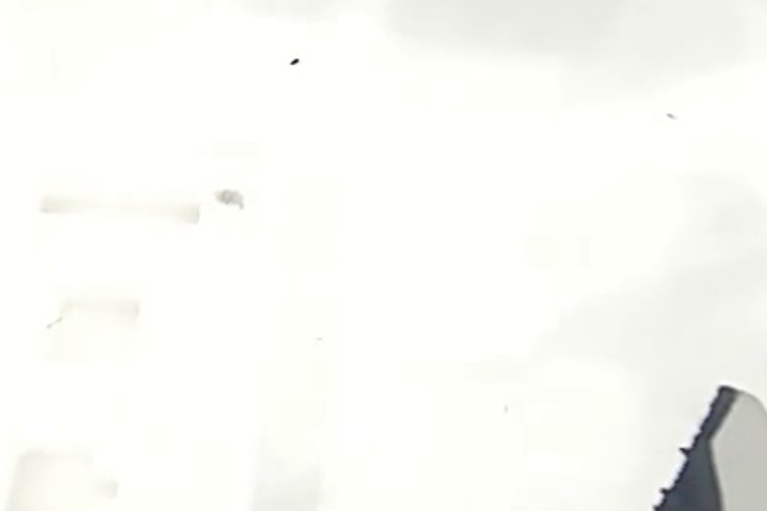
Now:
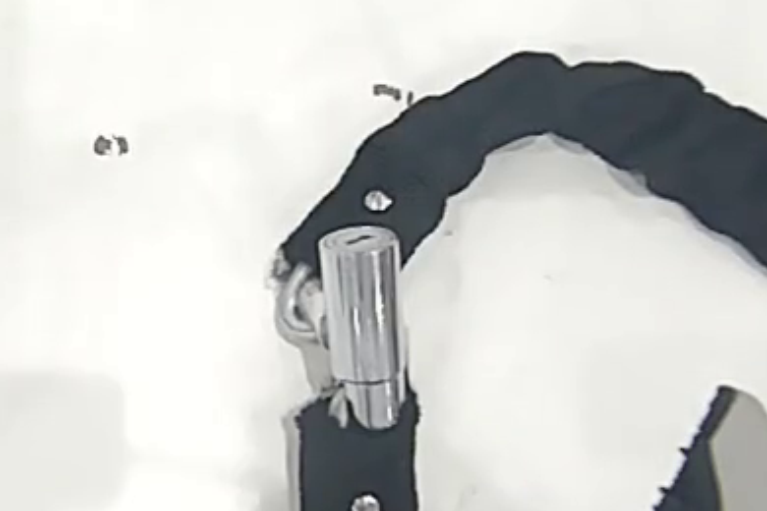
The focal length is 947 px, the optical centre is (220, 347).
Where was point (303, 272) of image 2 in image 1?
out of view
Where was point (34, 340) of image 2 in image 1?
out of view
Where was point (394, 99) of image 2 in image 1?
out of view
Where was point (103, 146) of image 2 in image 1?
out of view
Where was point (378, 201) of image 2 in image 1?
out of view
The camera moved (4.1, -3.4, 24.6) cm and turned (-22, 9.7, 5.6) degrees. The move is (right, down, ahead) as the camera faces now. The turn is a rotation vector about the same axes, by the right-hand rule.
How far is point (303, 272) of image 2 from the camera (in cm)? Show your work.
Same point in image 1: out of view, so can't triangulate
Depth ~ 25.1 cm
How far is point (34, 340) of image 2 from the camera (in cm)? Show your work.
Same point in image 1: out of view, so can't triangulate
Depth ~ 25.0 cm
